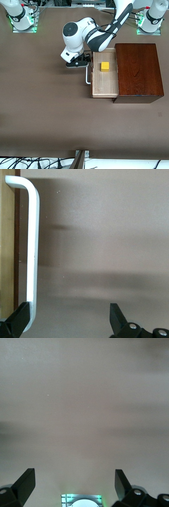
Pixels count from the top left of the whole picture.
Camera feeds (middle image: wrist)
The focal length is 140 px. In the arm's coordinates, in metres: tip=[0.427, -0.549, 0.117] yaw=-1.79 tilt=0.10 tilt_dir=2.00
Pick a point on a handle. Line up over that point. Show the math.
Handle: at (33, 246)
Where the gripper would land: (78, 275)
Error right in the picture ≈ -0.035 m
Error up in the picture ≈ 0.073 m
Picture right, in the arm's axes = (cos(yaw), sin(yaw)) = (cos(-1.79), sin(-1.79)) = (-0.217, -0.976)
Picture up, in the arm's axes = (-sin(yaw), cos(yaw)) = (0.976, -0.217)
Move = error right × picture right + error up × picture up = -0.035 × (-0.217, -0.976) + 0.073 × (0.976, -0.217) = (0.079, 0.018) m
New position = tip + move = (0.427, -0.549) + (0.079, 0.018) = (0.506, -0.531) m
Length of the move = √(0.079² + 0.018²) = 0.081 m
Lined up before the move (within 0.02 m)? 0.081 ≥ 0.02, so no
